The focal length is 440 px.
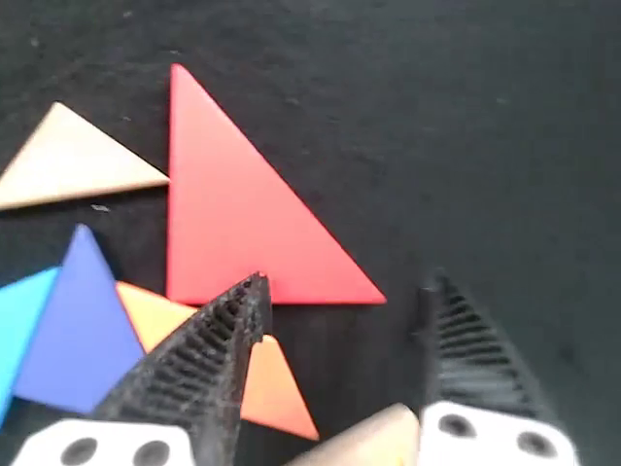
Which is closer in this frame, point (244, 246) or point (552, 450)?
point (552, 450)

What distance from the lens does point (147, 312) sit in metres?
0.13

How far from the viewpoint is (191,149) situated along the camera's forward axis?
13.8 cm

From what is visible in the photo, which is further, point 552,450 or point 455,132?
point 455,132

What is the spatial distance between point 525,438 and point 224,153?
0.360 feet

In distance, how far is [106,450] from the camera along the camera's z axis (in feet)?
0.24

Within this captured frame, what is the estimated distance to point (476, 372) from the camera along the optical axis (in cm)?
8.9

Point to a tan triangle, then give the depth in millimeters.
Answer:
[73,161], 129 millimeters

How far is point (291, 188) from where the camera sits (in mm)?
150

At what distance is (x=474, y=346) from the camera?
3.79 inches

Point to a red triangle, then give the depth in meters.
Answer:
[232,234], 0.143 meters

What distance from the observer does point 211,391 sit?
0.09 metres

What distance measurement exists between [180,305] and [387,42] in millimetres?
117

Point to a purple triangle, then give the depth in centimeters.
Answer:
(73, 332), 12.7 centimeters

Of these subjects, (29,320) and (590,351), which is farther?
(590,351)

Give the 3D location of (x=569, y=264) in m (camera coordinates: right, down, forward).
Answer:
(0.108, 0.013, 0.186)

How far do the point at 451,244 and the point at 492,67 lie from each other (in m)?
0.07

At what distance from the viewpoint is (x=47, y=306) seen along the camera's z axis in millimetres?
125

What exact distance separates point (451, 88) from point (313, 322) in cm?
10.3

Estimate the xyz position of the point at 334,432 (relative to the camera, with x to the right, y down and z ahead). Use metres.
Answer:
(0.009, 0.070, 0.158)
